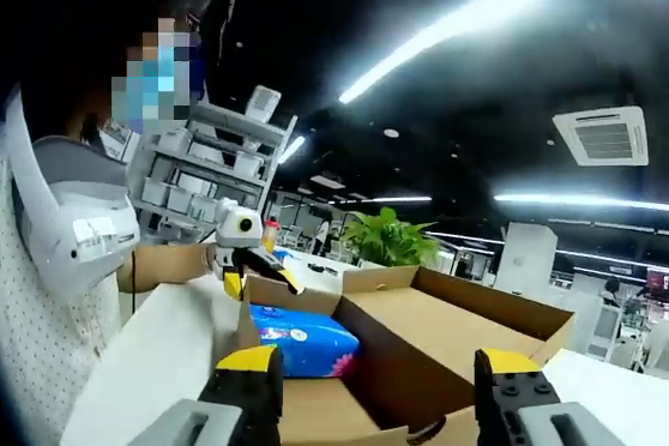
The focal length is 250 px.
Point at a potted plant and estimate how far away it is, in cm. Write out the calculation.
Pixel: (385, 241)
Edges: (345, 226), (437, 249)
Size in pixels = √((437 − 345)² + (249 − 226)²) = 95 px
Physical size ≈ 35.6 cm
Distance from the camera = focal length × physical size ÷ size in pixels = 250 × 35.6 ÷ 95 = 93.7 cm
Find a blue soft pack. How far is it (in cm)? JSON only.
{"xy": [318, 347], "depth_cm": 26.2}
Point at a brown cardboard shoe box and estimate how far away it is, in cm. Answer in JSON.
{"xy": [353, 429], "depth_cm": 18.8}
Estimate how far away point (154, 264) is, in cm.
33.4
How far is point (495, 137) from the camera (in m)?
2.643
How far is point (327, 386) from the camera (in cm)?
25.8
